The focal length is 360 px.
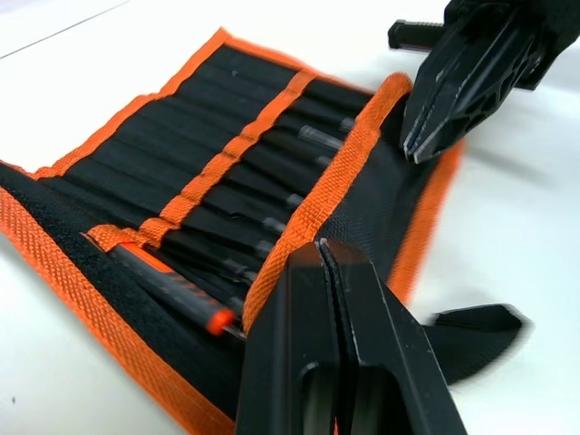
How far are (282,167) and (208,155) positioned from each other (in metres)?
0.035

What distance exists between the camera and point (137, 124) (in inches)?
7.38

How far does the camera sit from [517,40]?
0.135 metres

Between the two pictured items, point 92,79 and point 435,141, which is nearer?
point 435,141

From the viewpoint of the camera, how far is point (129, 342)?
0.105 m

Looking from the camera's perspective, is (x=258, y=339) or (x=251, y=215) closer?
(x=258, y=339)

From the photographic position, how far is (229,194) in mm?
148

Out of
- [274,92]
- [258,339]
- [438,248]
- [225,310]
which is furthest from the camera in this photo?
[274,92]

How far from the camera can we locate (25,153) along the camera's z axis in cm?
18.4

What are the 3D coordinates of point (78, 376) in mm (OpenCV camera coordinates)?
(-70, 53, 116)

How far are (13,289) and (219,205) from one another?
3.32 inches

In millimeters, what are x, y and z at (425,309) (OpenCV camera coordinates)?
(50, 35, 132)

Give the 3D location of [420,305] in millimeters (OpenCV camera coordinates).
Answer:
(48, 33, 132)

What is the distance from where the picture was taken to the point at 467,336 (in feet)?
0.366

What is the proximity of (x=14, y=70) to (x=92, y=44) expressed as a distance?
0.055m

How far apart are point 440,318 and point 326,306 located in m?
0.080

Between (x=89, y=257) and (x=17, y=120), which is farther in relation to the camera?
(x=17, y=120)

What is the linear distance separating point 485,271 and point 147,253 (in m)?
0.130

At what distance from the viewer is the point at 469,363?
0.111 metres

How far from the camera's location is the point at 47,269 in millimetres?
117

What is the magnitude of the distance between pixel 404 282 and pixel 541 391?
5.4 centimetres

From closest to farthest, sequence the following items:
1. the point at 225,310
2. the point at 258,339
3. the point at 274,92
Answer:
the point at 258,339 < the point at 225,310 < the point at 274,92

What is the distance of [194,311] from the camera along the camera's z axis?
10.7cm
